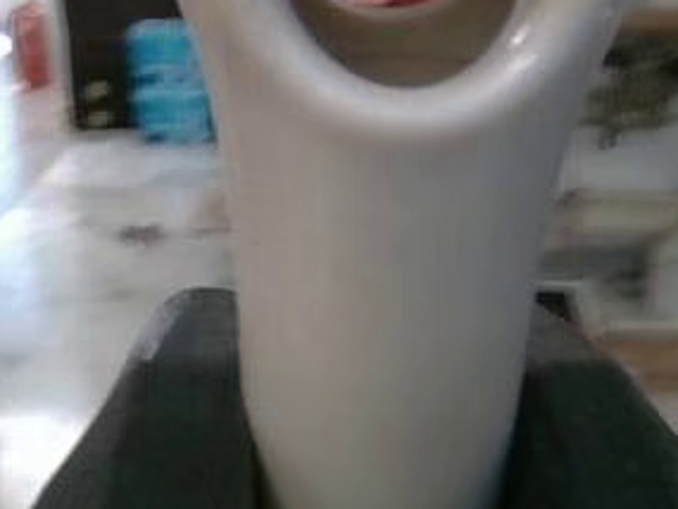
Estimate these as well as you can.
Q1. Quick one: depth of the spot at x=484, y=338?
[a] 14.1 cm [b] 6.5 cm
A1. b

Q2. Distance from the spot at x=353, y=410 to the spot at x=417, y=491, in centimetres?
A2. 0.9 cm

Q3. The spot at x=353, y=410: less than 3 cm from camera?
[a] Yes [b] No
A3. b

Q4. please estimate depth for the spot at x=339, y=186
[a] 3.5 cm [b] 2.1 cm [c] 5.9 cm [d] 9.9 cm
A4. c

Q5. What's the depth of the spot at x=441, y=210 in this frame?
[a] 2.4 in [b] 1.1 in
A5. a

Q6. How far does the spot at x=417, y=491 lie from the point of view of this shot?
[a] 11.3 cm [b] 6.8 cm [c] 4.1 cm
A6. b

